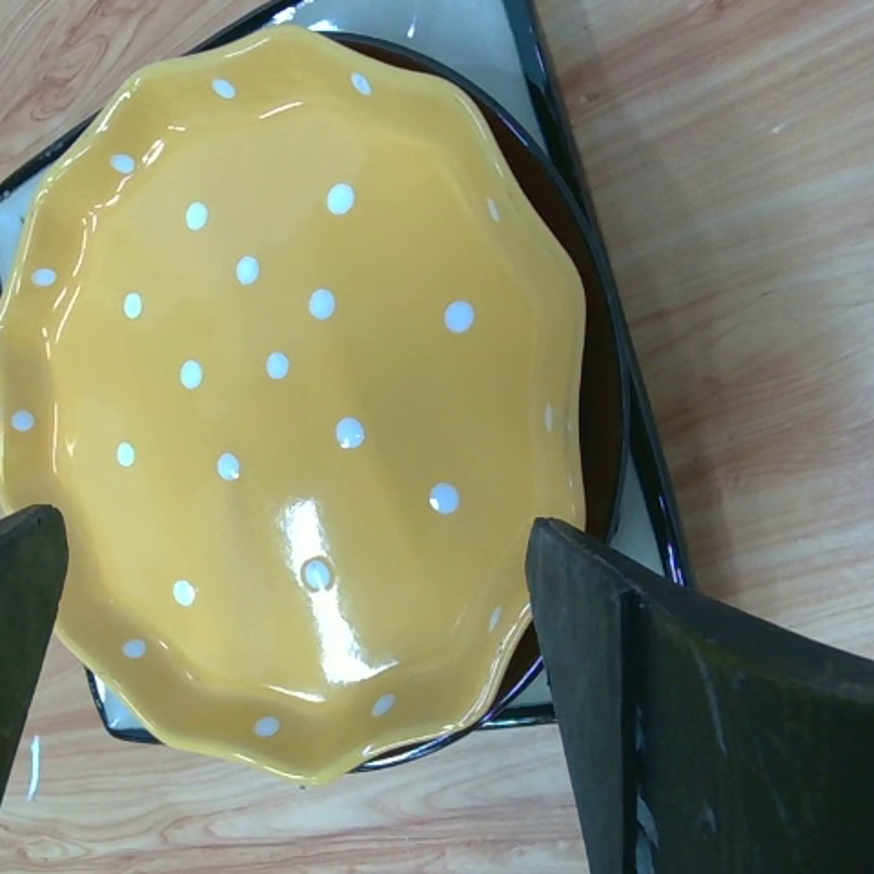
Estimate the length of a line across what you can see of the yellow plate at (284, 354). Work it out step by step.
Actual size ≈ 18.8 cm
Edges: (181, 747), (402, 71)
Apparent size = √((402 − 181)² + (747 − 71)²) = 711 px
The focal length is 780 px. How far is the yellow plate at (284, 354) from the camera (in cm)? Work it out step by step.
Distance = focal length × actual size / apparent size = 780 × 18.8 / 711 = 20.6 cm
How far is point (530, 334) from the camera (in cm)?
17.5
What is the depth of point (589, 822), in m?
0.11
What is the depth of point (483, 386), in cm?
18.4
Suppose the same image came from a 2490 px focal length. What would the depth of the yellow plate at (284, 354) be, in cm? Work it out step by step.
Distance = focal length × actual size / apparent size = 2490 × 18.8 / 711 = 65.8 cm
